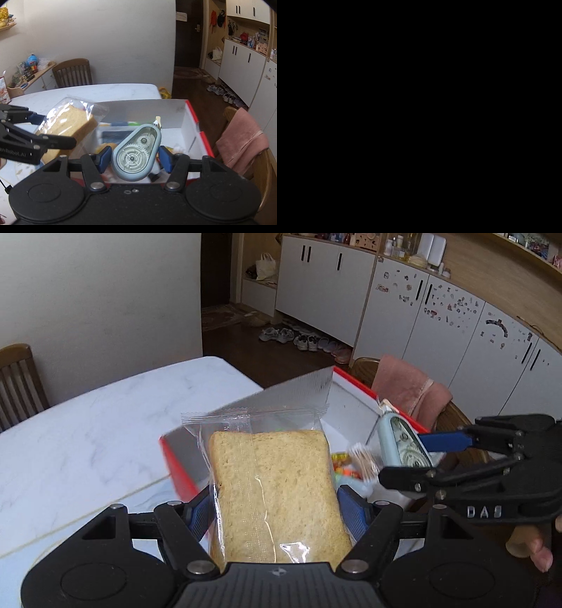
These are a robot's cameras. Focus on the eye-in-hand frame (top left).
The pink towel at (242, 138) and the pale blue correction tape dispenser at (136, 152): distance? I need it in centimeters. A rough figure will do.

about 44 cm

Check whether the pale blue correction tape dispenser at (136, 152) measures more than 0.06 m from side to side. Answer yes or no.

no

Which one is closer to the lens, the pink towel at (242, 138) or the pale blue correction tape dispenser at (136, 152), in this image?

the pale blue correction tape dispenser

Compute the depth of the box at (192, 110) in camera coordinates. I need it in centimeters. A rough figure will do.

about 28 cm

